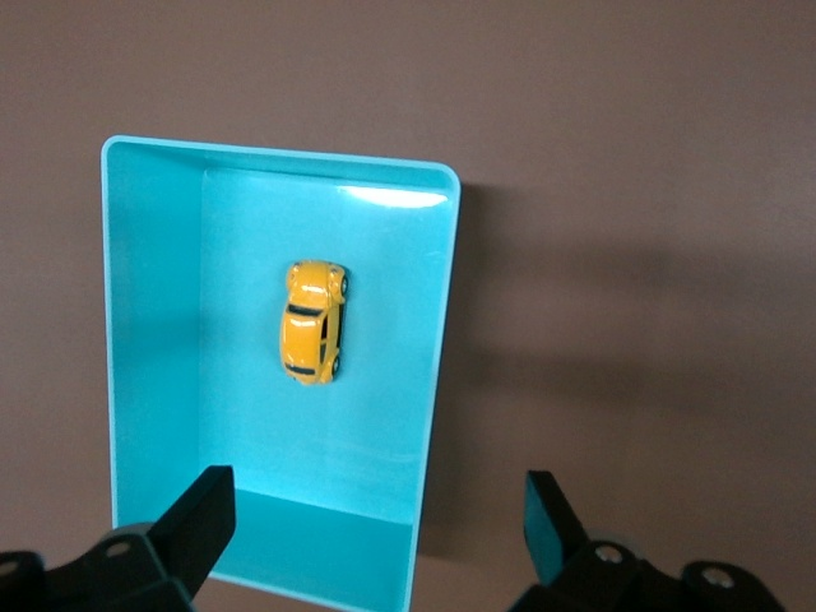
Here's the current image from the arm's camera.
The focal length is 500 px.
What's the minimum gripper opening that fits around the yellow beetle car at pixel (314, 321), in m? 0.048 meters
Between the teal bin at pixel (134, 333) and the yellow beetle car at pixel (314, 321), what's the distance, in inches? 5.5 inches
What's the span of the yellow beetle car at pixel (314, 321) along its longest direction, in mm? 104 millimeters
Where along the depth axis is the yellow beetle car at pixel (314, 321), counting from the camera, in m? 0.392 meters
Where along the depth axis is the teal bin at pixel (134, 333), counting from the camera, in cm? 38.1 centimeters
